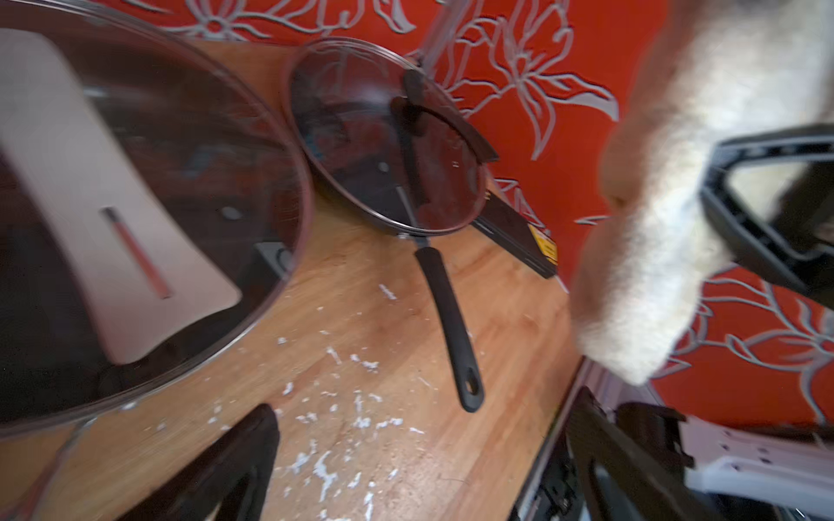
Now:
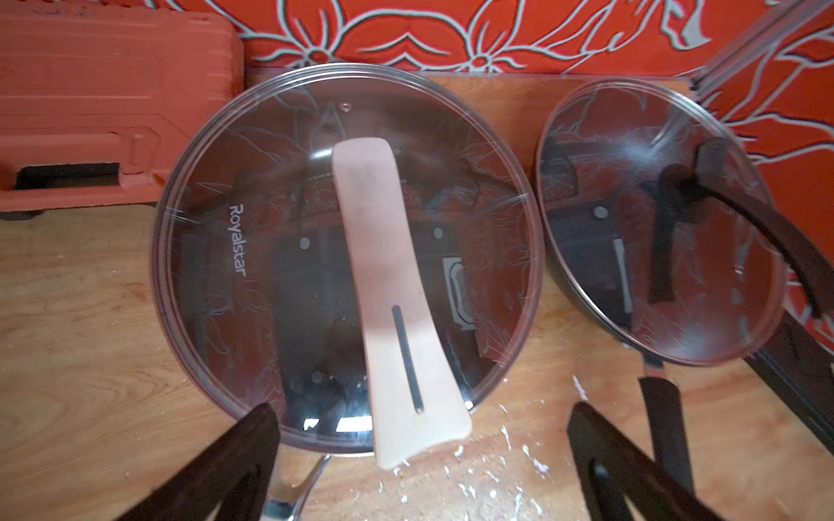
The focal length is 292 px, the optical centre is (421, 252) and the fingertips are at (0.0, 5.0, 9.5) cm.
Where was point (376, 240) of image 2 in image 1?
[51, 139]
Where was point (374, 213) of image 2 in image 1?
[35, 109]
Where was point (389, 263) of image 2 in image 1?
[83, 166]
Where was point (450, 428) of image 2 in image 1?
[211, 303]
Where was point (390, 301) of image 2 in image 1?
[97, 203]
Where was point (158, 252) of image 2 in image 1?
out of view
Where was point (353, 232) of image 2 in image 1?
[11, 136]
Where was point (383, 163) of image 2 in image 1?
[32, 55]
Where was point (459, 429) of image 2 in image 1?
[222, 301]
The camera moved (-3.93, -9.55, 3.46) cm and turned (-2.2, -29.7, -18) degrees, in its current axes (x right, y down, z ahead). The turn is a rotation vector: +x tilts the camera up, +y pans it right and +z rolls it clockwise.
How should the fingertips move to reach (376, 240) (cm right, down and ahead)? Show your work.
Same point in image 1: (51, 139)
Lens distortion: small
Corrected for the turn = (51, 139) rotated by (2.2, 29.7, 18) degrees = (332, 107)
Parallax in y = 107 − 240 = -133 px
Pixels from centre = 107 − 252 = -145 px
Depth = (focal length × move down − pixels from centre × move ahead) / parallax = (292 × (-9.55) − (-145) × 3.46) / (-133) = (-2788.6 − (-501.7)) / (-133) = -2286.9 / (-133) = 17.2 cm
Right of the camera = (x − centre x) × depth / focal length = (376 − 421) × 17.2 / 292 = -2.7 cm
Down from the camera = (y − centre y) × depth / focal length = (240 − 252) × 17.2 / 292 = -0.7 cm
From the fingertips = (right, down, depth) − fingertips = (-2.7, -0.7, 17.2) − (0.0, 5.0, 9.5) = (-2.7, -5.7, 7.7) cm
Between the fingers? no
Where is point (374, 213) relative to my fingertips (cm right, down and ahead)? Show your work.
Same point in image 1: (35, 109)
Lens distortion: small
Corrected for the turn = (35, 109) rotated by (2.2, 29.7, 18) degrees = (330, 86)
Parallax in y = 86 − 213 = -127 px
Pixels from centre = 86 − 252 = -166 px
Depth = (focal length × move down − pixels from centre × move ahead) / parallax = (292 × (-9.55) − (-166) × 3.46) / (-127) = (-2788.6 − (-574.36)) / (-127) = -2214.24 / (-127) = 17.4 cm
Right of the camera ≈ -2.8 cm
Down from the camera ≈ -2.1 cm
From the fingertips = (right, down, depth) − fingertips = (-2.8, -2.1, 17.4) − (0.0, 5.0, 9.5) = (-2.8, -7.1, 7.9) cm
Between the fingers? no
